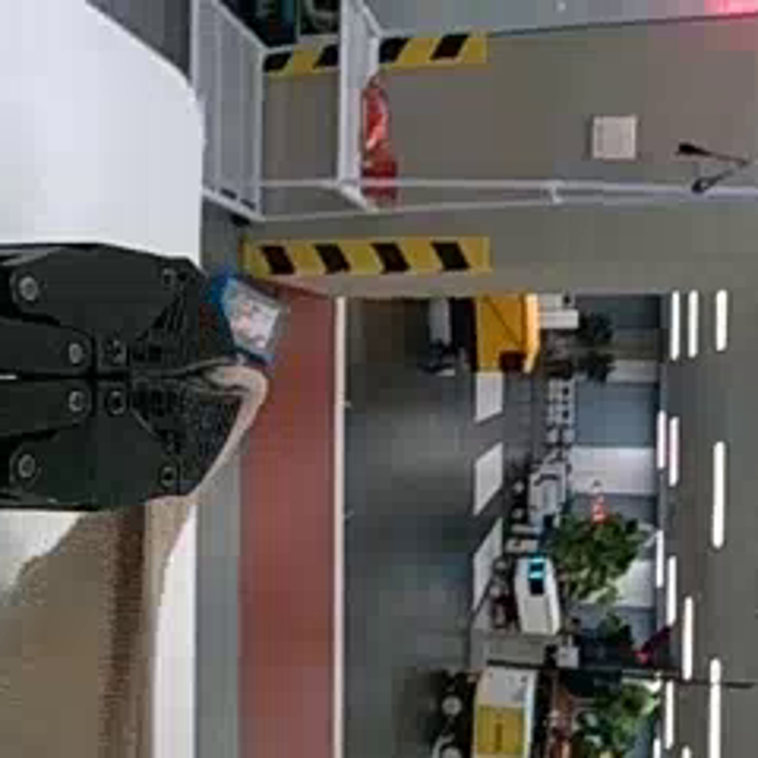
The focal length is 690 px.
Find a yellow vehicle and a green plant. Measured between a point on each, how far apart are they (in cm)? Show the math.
Yellow vehicle: at (484, 326), depth ≈ 466.8 cm
Green plant: at (595, 544), depth ≈ 915.9 cm
Offset in the image plane ≈ 305.6 cm
Depth offset = 915.9 − 466.8 = 449.1 cm
Straight-line distance = √(offset in the image plane² + depth offset²) = √(305.6² + 449.1²) = 543.2 cm
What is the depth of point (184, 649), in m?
0.529
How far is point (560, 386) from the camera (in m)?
14.586
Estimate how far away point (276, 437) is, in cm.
253.8
